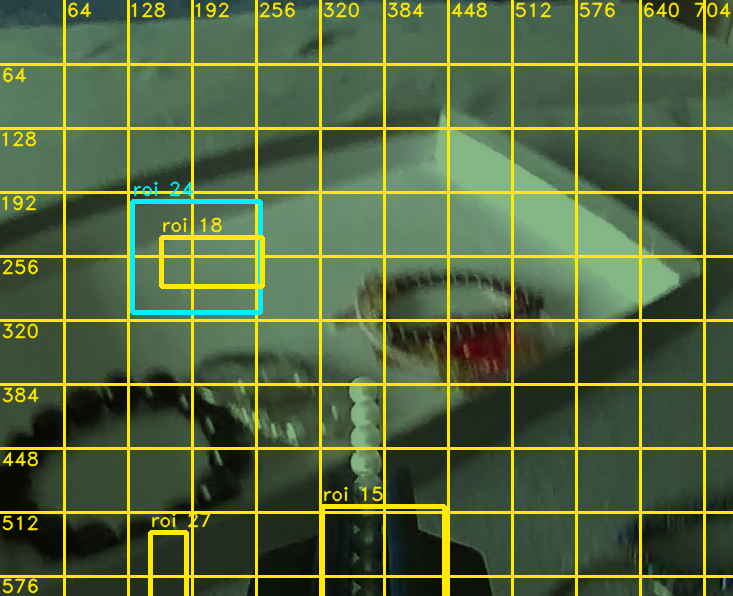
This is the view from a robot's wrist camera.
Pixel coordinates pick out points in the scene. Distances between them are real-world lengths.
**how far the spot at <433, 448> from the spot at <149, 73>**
About 47.0 centimeters

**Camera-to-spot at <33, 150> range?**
About 41.1 centimeters

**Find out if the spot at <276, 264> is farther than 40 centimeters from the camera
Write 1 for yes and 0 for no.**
0

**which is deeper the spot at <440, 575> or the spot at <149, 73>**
The spot at <149, 73>

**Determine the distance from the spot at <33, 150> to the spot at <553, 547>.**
About 41.1 centimeters

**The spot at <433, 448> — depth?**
About 19.7 centimeters

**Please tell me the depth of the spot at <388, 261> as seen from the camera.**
About 31.0 centimeters

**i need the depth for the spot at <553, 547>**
About 19.1 centimeters

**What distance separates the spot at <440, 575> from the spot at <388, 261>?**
About 23.1 centimeters

